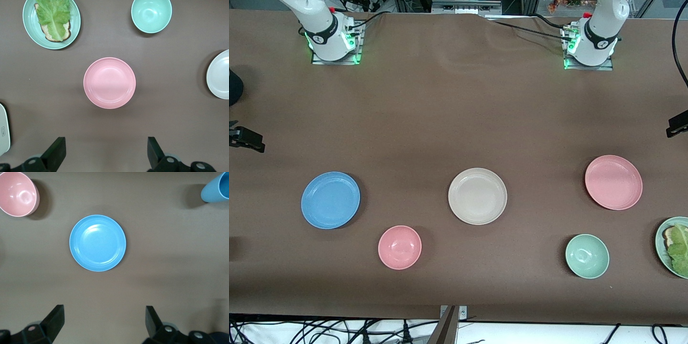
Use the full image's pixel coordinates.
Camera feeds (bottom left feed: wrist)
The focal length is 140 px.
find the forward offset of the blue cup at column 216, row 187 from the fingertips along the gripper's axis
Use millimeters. 236mm
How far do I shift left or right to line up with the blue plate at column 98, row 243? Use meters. left by 0.048m
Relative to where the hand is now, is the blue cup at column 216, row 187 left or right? right
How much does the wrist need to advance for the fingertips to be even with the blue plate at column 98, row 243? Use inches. 13.7in
